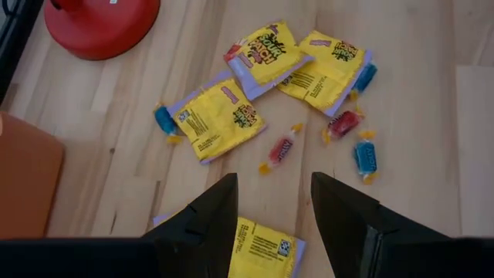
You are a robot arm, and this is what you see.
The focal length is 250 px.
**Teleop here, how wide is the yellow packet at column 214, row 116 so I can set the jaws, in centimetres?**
My estimate is 7.2 cm.

